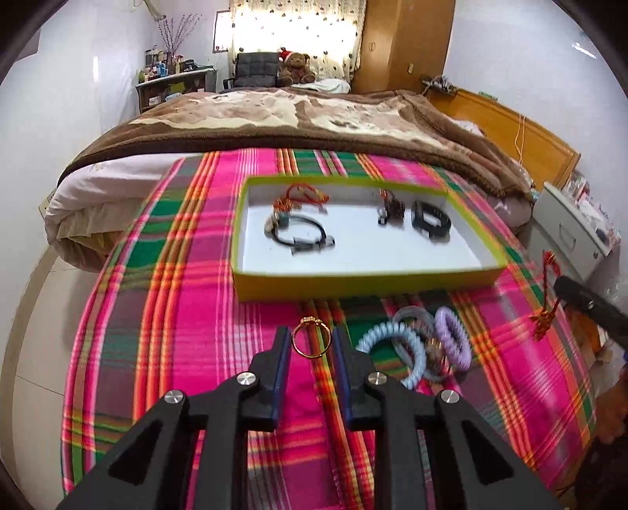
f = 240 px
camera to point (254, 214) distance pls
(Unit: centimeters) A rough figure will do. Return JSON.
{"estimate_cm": 25}
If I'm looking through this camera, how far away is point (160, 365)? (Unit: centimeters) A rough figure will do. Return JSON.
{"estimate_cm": 13}
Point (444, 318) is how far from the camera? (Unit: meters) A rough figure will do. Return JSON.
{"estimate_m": 0.16}
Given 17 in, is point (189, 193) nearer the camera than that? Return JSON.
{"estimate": true}
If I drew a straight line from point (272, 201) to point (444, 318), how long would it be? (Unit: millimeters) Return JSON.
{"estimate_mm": 214}
